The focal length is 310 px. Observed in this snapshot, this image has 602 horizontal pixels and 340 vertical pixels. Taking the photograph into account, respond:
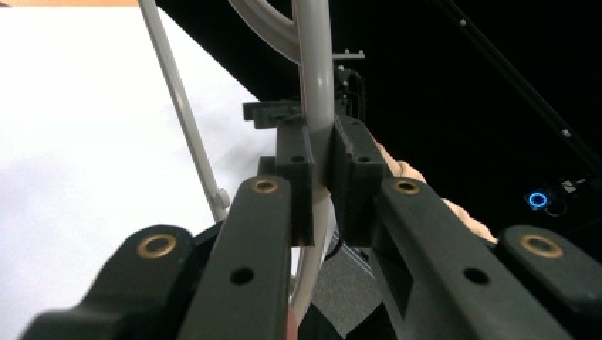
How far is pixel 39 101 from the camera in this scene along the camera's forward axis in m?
0.315

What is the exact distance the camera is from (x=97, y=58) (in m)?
0.402

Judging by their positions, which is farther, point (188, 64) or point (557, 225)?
point (557, 225)

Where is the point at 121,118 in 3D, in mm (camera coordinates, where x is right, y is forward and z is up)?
(-215, 367, 62)

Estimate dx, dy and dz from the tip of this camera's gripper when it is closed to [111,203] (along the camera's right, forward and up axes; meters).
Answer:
(-0.189, 0.190, -0.037)

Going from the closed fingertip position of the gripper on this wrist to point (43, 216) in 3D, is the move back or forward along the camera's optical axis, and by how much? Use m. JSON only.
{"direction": "forward", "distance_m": 0.148}

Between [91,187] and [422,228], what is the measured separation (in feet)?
1.061

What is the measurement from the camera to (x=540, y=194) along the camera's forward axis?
1156 millimetres

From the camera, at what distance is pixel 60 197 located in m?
0.272

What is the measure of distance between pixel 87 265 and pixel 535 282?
302 millimetres

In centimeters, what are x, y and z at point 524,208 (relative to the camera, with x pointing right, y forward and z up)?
(88.0, 120.4, -15.3)

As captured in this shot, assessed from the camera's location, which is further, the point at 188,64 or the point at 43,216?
the point at 188,64

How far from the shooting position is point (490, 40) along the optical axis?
3.224 ft

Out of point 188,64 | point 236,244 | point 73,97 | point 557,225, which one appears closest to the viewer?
point 236,244

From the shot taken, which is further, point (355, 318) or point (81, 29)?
point (355, 318)

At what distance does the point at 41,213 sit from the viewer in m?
0.256

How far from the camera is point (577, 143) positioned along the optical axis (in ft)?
3.387

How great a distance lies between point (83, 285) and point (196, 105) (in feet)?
0.980

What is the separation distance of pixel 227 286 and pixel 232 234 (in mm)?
13

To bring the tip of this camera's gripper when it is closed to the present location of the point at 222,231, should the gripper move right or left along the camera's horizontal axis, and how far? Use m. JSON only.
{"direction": "left", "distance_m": 0.021}

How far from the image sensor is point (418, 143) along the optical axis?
1.210 meters

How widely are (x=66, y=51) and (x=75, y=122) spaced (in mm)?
120

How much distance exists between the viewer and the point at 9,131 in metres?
0.280

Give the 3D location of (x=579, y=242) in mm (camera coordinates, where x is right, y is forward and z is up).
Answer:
(1064, 1168, -278)

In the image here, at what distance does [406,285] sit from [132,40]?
0.541 metres

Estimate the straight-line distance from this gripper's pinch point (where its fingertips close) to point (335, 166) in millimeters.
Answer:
10

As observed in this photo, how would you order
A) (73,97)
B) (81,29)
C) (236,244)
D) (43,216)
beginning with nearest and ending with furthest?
1. (236,244)
2. (43,216)
3. (73,97)
4. (81,29)
